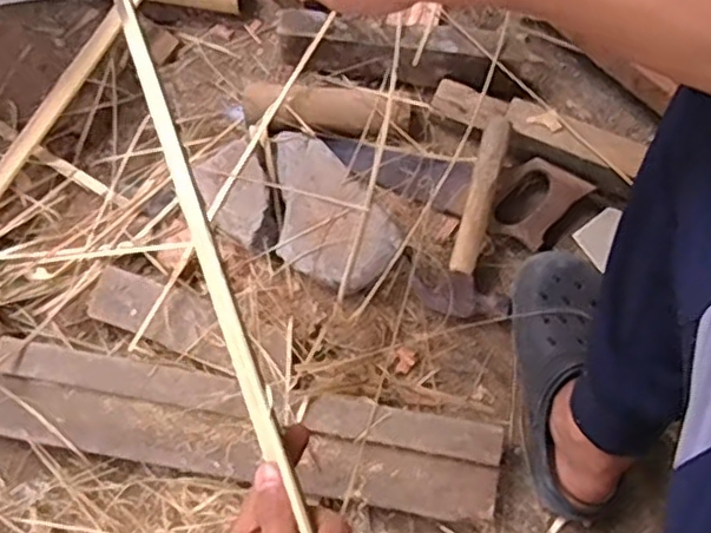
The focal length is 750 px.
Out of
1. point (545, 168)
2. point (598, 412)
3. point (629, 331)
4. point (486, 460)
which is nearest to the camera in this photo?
point (629, 331)

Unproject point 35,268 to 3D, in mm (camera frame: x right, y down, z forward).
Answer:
(-354, 2, 838)

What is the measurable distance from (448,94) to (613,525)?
49.8 cm

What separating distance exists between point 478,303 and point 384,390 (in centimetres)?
14.0

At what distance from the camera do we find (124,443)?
0.788 metres

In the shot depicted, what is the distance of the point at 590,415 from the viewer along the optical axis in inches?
25.96

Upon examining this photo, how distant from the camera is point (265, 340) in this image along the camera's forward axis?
2.652 ft

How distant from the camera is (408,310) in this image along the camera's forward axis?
2.755 ft

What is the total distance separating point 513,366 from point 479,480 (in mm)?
138

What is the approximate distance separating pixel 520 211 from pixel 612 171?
0.364 ft

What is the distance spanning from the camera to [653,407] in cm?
59.3

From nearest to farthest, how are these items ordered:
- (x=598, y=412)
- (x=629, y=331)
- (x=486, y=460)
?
(x=629, y=331) → (x=598, y=412) → (x=486, y=460)

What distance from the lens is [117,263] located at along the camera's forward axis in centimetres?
84.6

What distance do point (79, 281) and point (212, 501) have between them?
11.27 inches

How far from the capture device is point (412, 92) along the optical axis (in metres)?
0.879

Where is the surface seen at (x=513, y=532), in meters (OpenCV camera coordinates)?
(0.167, 0.281, 0.785)

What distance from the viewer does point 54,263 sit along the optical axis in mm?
840

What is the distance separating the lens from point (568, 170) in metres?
0.827

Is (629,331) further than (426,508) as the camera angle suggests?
No

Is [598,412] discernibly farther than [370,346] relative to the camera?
No

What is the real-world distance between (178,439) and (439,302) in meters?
0.311

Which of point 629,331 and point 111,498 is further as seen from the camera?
point 111,498

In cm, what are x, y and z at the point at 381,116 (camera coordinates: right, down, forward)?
(2.9, -16.7, 83.4)
